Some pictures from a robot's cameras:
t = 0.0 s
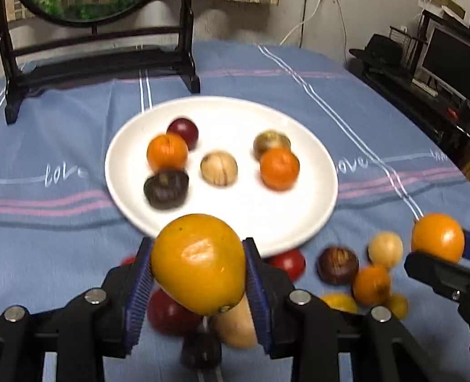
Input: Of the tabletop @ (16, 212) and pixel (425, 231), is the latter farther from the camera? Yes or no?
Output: no
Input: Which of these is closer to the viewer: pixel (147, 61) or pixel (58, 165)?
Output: pixel (58, 165)
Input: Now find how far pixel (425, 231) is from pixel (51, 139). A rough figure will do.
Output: approximately 41 centimetres
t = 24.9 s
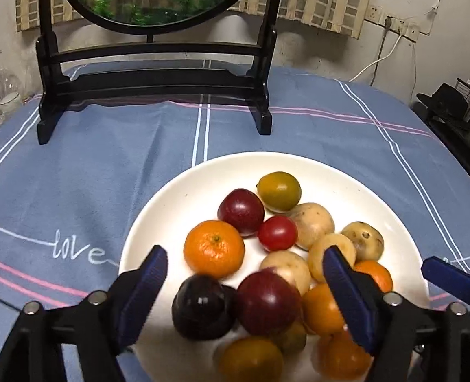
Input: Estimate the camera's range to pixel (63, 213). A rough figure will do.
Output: approximately 20 centimetres
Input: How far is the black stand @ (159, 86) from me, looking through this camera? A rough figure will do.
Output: approximately 34 centimetres
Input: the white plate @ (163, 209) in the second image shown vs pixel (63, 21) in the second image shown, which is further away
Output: pixel (63, 21) in the second image shown
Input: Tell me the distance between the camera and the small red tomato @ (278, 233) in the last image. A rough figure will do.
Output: approximately 19 centimetres
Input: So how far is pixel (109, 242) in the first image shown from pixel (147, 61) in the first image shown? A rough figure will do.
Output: approximately 37 centimetres
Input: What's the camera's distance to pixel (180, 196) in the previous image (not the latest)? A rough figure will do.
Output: approximately 26 centimetres
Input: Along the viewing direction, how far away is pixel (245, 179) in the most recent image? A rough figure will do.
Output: approximately 25 centimetres
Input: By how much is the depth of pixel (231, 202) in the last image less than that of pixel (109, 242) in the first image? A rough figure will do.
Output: 4 centimetres
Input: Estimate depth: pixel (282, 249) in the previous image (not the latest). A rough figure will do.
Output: approximately 22 centimetres
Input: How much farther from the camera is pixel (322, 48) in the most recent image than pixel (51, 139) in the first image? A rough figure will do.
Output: 57 centimetres
